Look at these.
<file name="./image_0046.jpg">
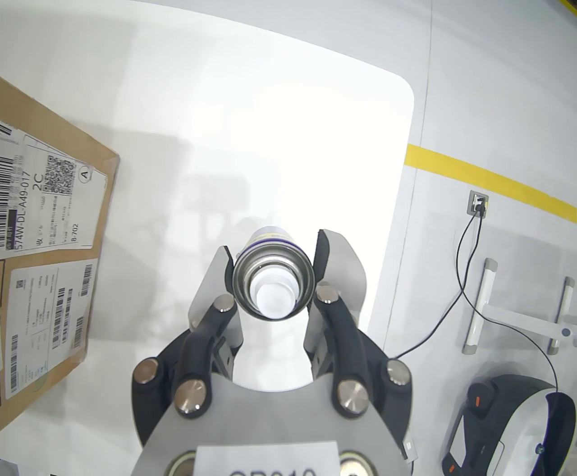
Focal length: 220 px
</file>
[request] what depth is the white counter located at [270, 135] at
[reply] 246 millimeters
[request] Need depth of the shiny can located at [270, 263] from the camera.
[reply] 99 millimeters
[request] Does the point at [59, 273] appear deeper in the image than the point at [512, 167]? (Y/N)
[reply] N
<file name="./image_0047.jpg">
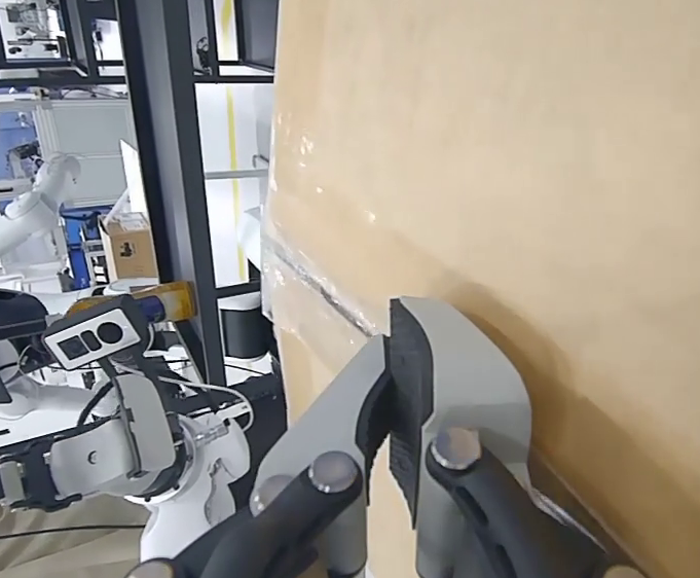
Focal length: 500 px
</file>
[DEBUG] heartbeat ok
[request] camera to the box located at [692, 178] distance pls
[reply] 66 millimeters
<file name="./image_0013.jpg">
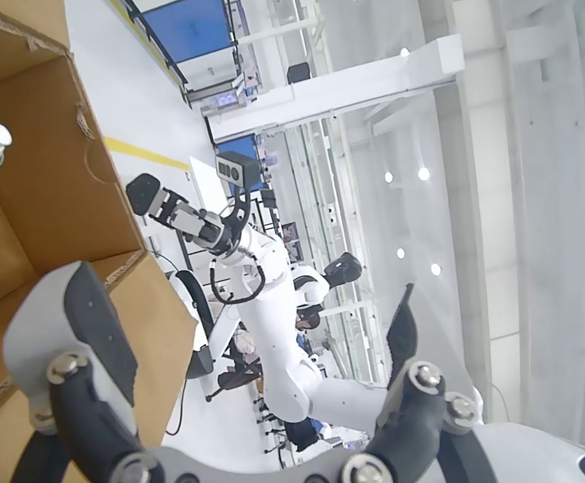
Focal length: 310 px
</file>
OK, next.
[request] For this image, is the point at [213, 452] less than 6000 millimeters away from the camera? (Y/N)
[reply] Y
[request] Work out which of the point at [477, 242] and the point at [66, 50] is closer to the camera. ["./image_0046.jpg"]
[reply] The point at [66, 50]
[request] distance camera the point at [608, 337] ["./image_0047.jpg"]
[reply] 82 millimeters
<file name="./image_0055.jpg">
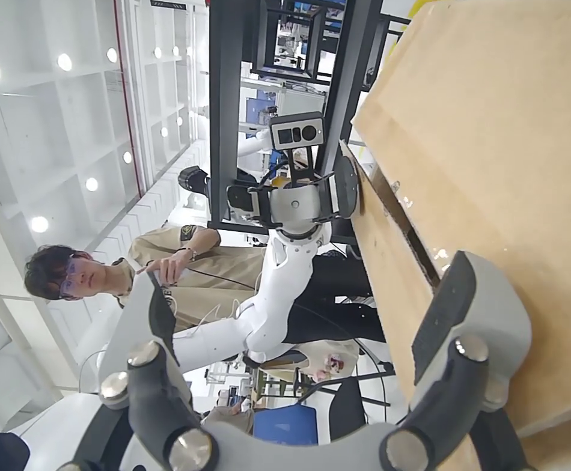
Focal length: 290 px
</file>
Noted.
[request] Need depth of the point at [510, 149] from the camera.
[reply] 101 millimeters
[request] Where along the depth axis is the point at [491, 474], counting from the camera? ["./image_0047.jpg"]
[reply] 77 millimeters
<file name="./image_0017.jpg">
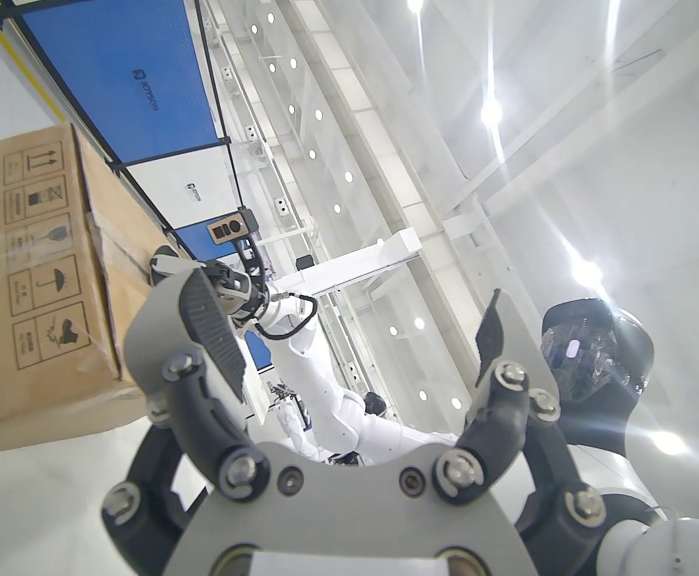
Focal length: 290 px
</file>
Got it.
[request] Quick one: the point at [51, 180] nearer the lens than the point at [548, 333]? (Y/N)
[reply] Y
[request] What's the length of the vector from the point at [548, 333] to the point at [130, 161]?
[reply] 3557 millimeters
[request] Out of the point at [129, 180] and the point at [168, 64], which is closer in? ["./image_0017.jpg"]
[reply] The point at [168, 64]
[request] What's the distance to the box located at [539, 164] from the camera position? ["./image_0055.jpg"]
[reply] 87 millimeters
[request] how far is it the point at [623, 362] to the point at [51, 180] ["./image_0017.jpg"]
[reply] 771 millimeters
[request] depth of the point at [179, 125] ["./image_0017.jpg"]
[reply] 2511 millimeters
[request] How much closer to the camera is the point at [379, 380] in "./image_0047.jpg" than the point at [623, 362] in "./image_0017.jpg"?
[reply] 352 millimeters
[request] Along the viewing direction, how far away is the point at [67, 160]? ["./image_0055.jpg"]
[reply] 4380 millimeters
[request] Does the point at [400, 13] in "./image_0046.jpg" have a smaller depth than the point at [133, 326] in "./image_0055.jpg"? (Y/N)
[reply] N
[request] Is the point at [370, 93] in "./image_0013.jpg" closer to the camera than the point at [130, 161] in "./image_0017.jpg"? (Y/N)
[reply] N
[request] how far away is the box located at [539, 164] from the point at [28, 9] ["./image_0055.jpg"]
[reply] 5296 millimeters
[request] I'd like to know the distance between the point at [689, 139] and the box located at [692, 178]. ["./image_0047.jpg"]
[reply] 6 millimeters
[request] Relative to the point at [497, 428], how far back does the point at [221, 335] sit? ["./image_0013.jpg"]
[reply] 1610 millimeters
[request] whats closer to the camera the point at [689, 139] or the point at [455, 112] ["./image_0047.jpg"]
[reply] The point at [689, 139]
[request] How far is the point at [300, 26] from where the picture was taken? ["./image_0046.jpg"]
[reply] 836 millimeters
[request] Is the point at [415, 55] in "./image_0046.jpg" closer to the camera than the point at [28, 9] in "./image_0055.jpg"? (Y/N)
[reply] Y
